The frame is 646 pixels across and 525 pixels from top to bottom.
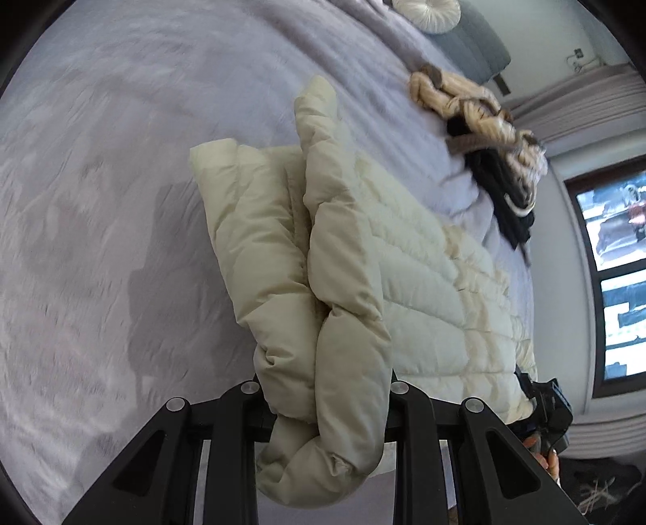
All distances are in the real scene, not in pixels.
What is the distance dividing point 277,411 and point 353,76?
0.46m

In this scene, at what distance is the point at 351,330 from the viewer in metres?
0.07

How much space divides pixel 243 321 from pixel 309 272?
0.03 metres

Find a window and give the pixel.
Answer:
(613, 266)

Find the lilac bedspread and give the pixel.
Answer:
(101, 181)

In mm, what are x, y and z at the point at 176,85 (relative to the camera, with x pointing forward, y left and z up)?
(157, 148, 187)

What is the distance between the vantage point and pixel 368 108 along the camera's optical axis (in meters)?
0.33

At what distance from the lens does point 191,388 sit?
128 mm

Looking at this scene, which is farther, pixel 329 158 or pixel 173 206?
pixel 173 206

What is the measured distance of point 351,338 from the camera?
73mm

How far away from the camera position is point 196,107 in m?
0.17

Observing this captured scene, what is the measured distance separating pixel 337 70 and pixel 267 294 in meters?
0.41

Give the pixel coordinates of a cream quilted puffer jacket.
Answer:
(403, 258)

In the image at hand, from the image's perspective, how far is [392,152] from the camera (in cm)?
33.0

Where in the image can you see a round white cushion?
(427, 12)

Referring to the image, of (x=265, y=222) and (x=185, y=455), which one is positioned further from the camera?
(x=265, y=222)

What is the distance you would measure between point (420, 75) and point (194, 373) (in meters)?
0.67

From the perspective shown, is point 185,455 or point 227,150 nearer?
point 185,455

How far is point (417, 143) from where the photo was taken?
38.2 cm

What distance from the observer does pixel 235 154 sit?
0.12m

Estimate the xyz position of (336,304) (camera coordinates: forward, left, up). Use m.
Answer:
(0.081, -0.003, -0.010)
